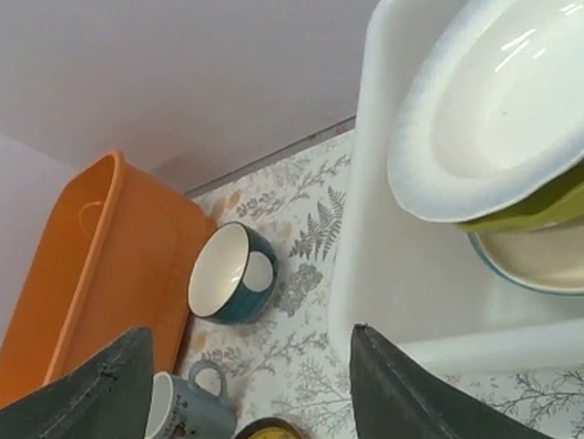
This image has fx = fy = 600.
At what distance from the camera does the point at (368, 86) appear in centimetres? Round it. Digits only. 45
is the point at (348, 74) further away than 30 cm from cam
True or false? True
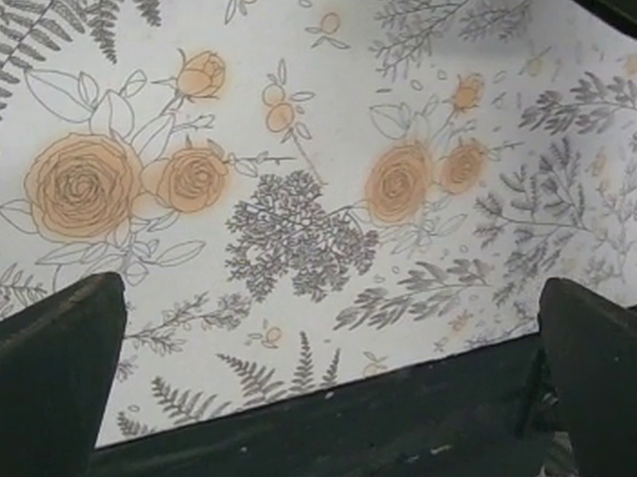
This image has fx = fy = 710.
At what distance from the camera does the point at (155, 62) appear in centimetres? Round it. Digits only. 24
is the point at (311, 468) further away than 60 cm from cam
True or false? False
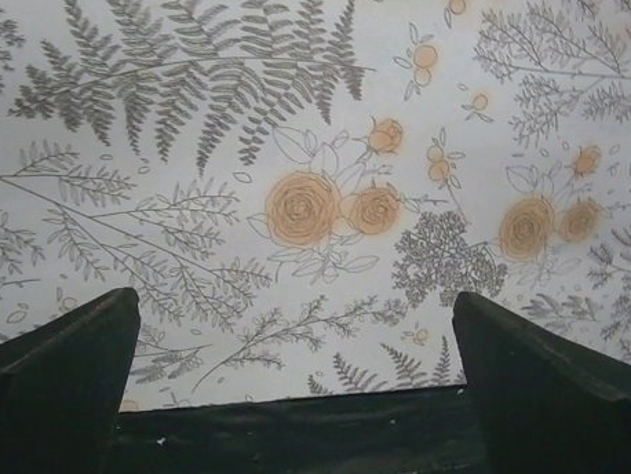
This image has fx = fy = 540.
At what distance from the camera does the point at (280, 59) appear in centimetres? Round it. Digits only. 25
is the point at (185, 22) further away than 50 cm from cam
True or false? False
